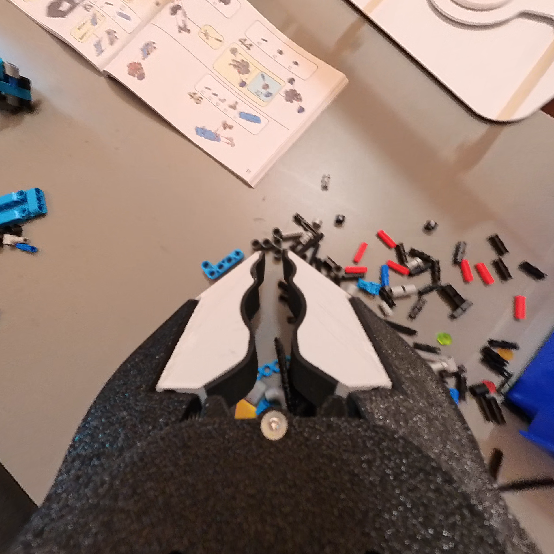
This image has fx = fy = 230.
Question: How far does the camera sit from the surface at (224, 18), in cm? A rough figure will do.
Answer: 20 centimeters

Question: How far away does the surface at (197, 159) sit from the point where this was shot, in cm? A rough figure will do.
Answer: 20 centimeters

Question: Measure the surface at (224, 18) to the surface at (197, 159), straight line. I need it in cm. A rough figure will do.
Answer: 13 centimeters

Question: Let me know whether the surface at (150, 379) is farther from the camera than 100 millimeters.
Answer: no

